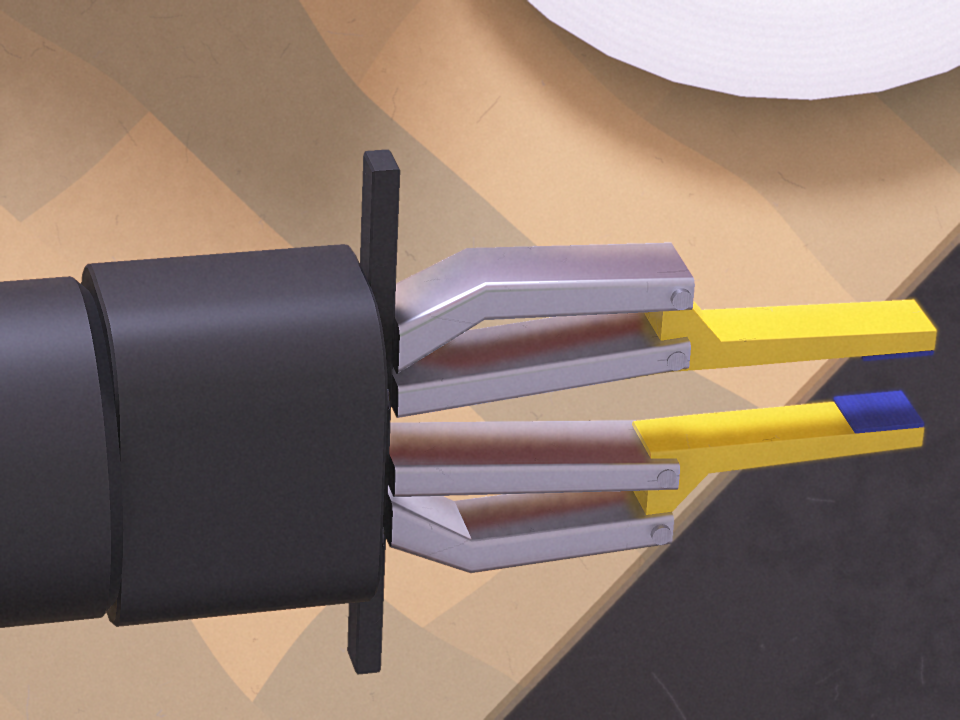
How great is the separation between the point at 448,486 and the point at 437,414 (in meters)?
0.231

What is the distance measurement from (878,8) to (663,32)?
6.3cm

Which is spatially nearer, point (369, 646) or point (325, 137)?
point (369, 646)

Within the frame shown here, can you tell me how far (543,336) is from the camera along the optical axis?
73.7cm

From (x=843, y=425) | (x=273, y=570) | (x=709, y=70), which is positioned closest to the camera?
(x=273, y=570)

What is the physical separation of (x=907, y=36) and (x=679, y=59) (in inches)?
2.62

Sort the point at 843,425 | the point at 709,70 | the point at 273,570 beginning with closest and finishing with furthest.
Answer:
the point at 273,570, the point at 843,425, the point at 709,70

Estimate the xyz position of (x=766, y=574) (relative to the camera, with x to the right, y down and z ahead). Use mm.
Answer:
(134, 101, 1590)

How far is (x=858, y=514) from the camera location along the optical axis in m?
1.597

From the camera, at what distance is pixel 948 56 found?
0.975 meters

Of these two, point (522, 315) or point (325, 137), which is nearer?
point (522, 315)

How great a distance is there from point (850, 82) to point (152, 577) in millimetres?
340

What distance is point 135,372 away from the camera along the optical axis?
0.689m

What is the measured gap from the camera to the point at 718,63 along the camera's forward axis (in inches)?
38.40

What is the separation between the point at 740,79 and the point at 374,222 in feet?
0.951

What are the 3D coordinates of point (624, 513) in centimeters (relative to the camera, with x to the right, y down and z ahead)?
(3.2, 3.4, 75.7)

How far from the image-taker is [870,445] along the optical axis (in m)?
0.762

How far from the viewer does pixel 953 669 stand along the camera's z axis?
1580mm

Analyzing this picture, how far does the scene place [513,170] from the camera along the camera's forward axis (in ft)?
3.225

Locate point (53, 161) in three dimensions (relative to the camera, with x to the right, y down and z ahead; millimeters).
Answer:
(-124, -58, 982)

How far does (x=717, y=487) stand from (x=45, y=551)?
322 millimetres

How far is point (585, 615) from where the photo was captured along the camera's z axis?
0.954 metres
